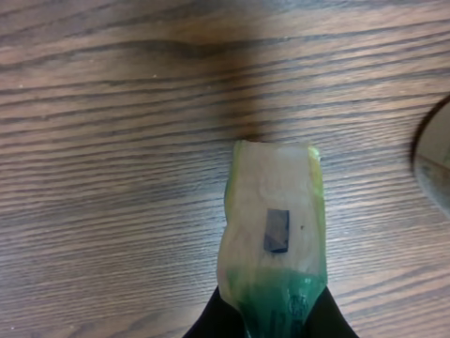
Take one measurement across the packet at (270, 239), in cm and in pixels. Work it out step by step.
Actual size ≈ 2.6 cm
Edges: (222, 239), (324, 239)
Size in the image = 324 - 222 = 102 px
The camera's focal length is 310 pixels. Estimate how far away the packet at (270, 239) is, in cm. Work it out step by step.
Depth = focal length × actual size / size in the image = 310 × 2.6 / 102 = 7.9 cm
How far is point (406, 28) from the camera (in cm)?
12.9
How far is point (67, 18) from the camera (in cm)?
11.9
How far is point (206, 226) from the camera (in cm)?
16.9
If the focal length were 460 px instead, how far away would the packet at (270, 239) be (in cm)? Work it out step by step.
Depth = focal length × actual size / size in the image = 460 × 2.6 / 102 = 11.7 cm
